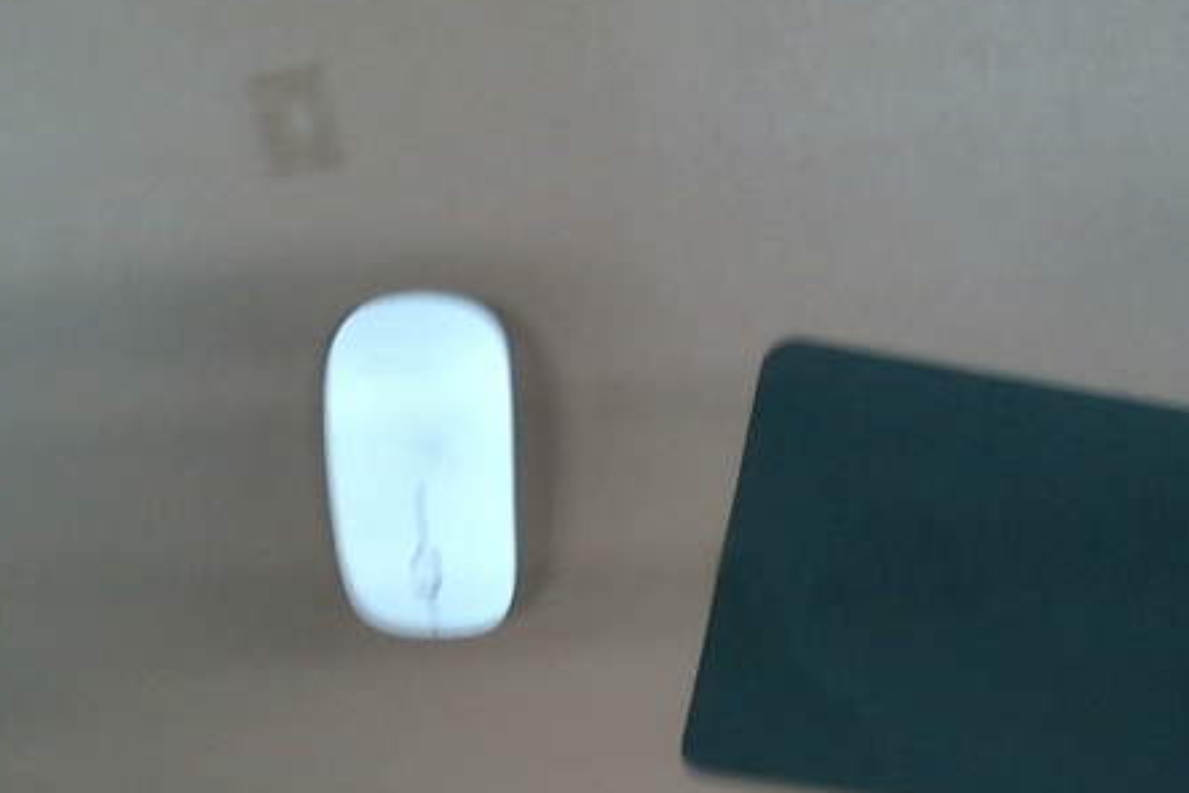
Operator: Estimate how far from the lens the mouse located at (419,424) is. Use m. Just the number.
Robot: 0.33
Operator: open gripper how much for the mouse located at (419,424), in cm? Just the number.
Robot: 6
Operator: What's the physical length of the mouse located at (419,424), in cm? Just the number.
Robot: 12
